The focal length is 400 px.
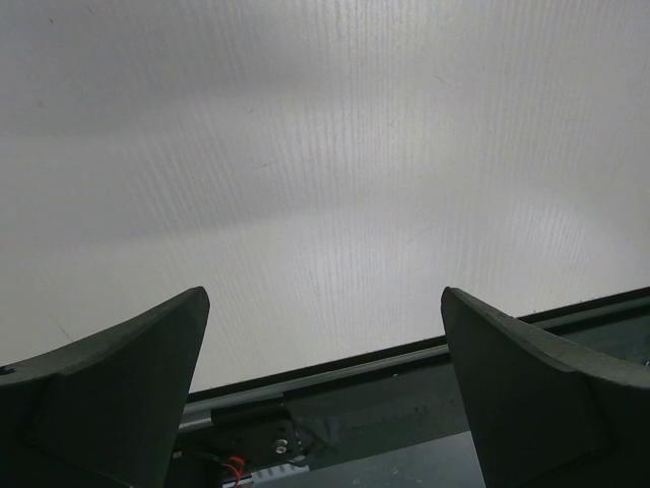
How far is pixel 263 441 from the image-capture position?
36.6 centimetres

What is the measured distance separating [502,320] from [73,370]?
101 millimetres

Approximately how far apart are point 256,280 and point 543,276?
22.8 centimetres

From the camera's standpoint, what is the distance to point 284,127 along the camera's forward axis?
210 mm

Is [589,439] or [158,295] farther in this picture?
[158,295]

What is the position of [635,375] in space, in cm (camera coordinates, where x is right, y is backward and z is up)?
(5.4, -7.0, -2.2)

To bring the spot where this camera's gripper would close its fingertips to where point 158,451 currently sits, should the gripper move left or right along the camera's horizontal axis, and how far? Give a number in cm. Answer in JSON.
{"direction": "left", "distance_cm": 4.5}

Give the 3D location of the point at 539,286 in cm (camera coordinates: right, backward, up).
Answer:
(17.5, -32.6, -2.9)

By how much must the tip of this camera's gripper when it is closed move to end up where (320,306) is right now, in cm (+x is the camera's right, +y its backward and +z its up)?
(-0.3, -14.1, -2.4)

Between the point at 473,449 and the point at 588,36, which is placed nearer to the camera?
the point at 588,36

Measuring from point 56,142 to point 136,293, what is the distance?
0.10 meters

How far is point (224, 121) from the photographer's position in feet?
0.66

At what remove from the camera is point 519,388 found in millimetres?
90

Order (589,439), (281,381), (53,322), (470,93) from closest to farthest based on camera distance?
1. (589,439)
2. (470,93)
3. (53,322)
4. (281,381)

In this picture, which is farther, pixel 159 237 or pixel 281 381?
pixel 281 381

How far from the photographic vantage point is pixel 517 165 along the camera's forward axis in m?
0.25

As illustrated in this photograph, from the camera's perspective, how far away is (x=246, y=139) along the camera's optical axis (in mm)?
209

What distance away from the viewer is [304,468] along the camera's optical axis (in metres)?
0.41

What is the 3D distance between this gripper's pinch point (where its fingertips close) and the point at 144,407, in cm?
7.0

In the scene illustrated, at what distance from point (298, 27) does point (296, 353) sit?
22.6 centimetres

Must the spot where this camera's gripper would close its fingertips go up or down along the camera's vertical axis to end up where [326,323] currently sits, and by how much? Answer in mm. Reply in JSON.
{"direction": "down", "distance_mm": 38}

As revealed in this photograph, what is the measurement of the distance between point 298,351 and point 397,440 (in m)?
0.19

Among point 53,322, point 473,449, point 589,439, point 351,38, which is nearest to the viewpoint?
point 589,439

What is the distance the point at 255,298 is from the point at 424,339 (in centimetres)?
15.1

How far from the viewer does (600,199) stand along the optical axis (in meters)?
0.28

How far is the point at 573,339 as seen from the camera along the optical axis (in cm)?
37.5

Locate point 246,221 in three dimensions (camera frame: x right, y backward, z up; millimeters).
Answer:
(-48, -238, 17)
